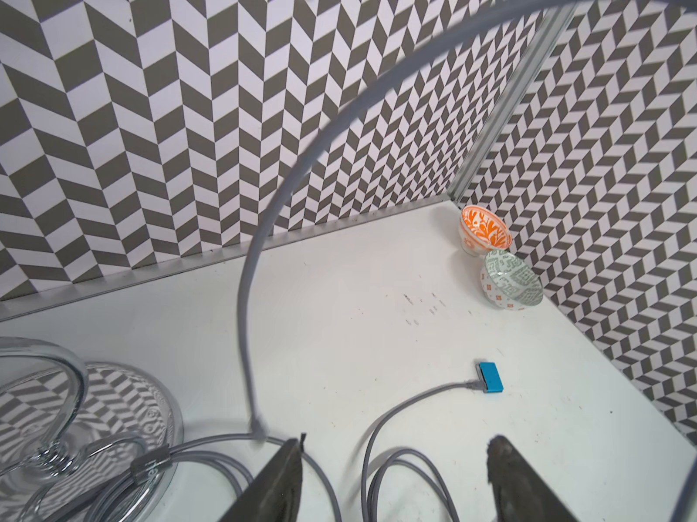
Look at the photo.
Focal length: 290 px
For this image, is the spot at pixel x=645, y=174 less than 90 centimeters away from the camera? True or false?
true
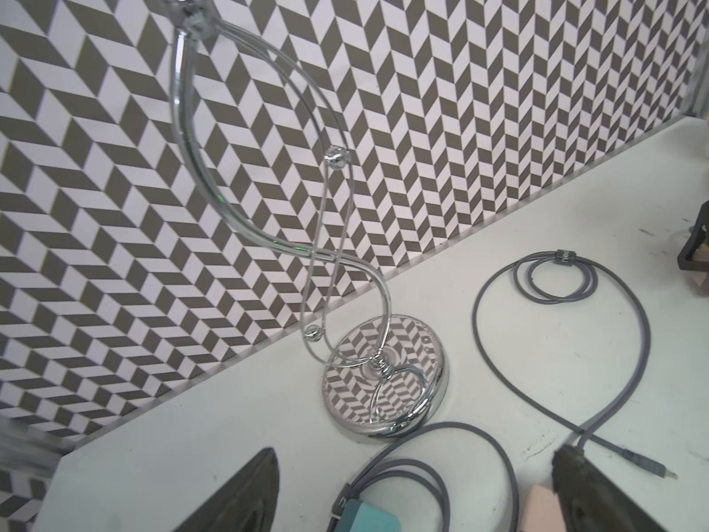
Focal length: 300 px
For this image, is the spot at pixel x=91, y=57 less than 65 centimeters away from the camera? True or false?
true
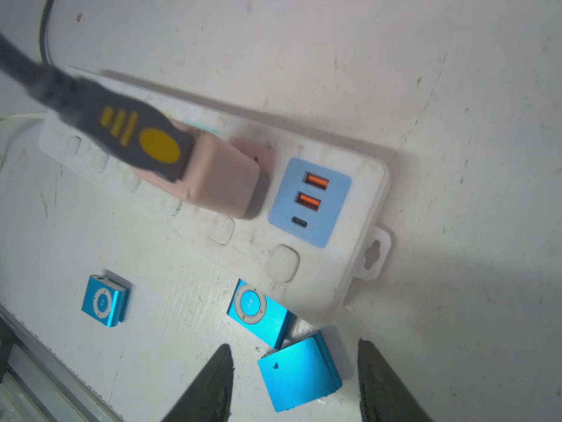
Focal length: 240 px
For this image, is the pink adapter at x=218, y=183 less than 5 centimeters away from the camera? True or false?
false
